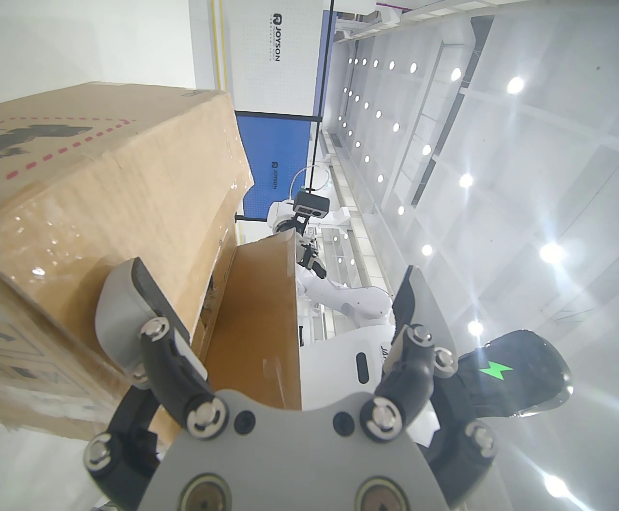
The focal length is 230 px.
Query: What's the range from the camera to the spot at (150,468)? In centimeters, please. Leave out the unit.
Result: 7
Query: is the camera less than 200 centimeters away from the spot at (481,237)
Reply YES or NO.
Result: NO
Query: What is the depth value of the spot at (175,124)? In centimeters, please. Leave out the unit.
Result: 15
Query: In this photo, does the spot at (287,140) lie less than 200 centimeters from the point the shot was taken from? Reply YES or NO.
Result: NO
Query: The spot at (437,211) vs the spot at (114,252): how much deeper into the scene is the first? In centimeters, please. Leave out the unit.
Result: 513
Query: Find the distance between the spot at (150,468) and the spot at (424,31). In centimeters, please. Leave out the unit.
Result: 792
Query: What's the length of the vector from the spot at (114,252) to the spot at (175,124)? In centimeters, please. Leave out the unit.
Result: 10
